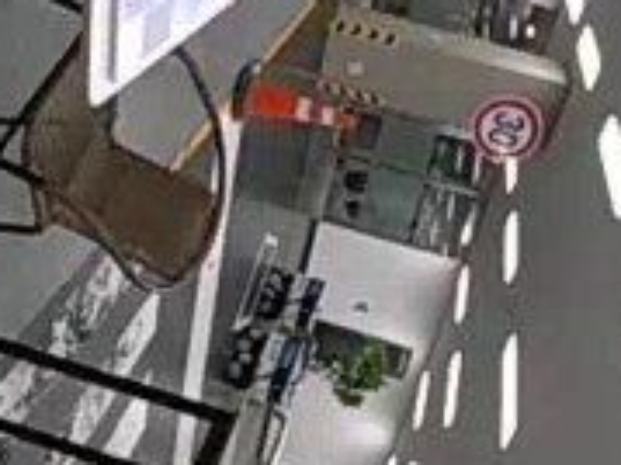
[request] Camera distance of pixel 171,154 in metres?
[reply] 4.06m
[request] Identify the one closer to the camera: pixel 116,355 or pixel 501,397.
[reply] pixel 116,355
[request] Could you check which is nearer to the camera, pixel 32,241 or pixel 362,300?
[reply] pixel 32,241
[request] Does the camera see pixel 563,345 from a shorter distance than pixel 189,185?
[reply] no
